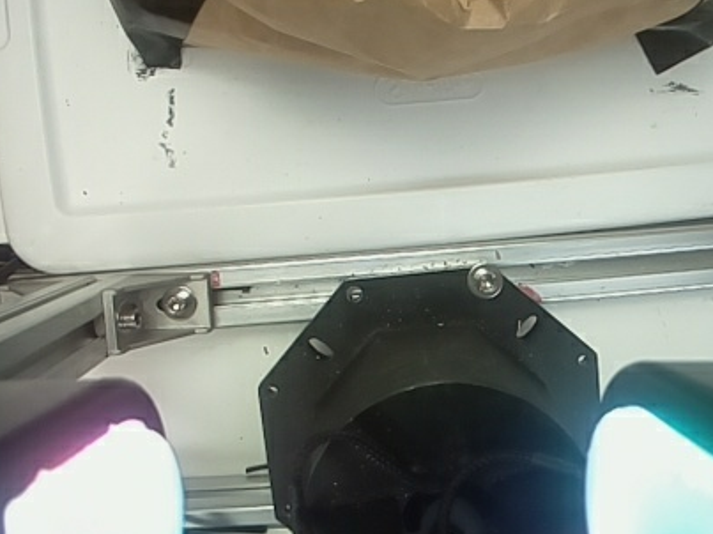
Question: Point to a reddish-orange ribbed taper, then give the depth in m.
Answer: I don't see any reddish-orange ribbed taper in this image.

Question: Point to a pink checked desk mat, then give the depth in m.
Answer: I don't see a pink checked desk mat.

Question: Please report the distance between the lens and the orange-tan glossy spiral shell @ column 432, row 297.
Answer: This photo doesn't show any orange-tan glossy spiral shell.

Question: Measure the straight-line distance from pixel column 614, row 218 to pixel column 354, row 4.
Answer: 0.183 metres

Question: Give the pixel coordinates of a metal rail.
Answer: column 565, row 267

